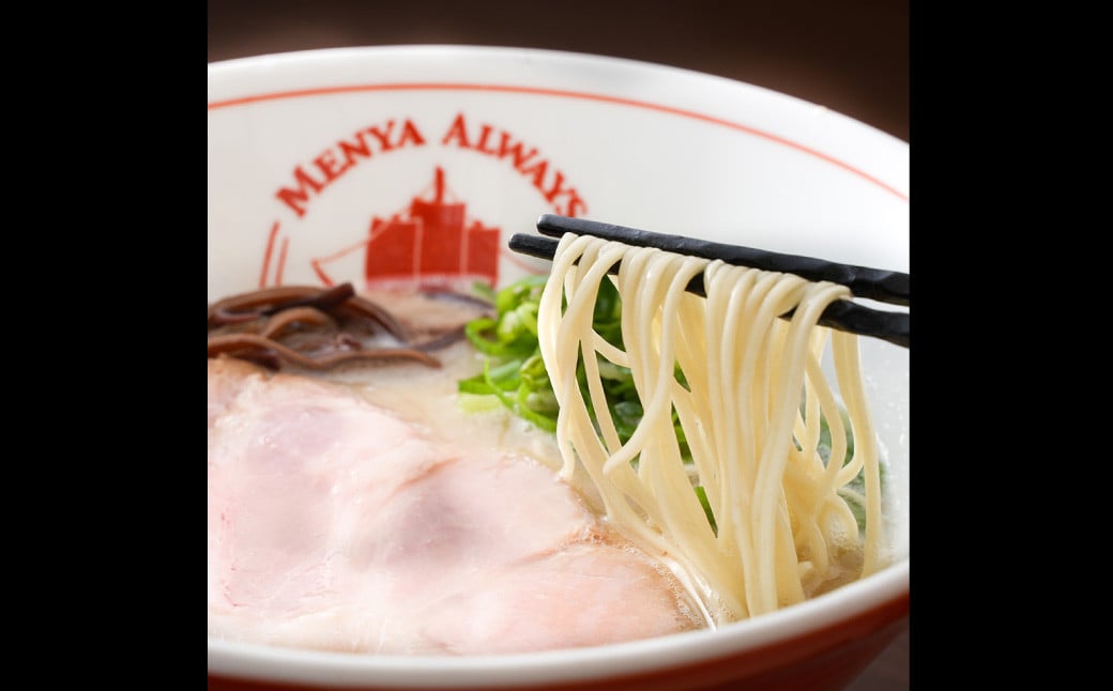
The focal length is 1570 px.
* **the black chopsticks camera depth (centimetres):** 31.1
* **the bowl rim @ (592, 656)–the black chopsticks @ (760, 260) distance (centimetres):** 9.3
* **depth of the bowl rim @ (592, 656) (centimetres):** 25.7
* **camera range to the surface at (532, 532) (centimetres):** 35.6
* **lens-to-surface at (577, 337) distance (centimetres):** 33.8
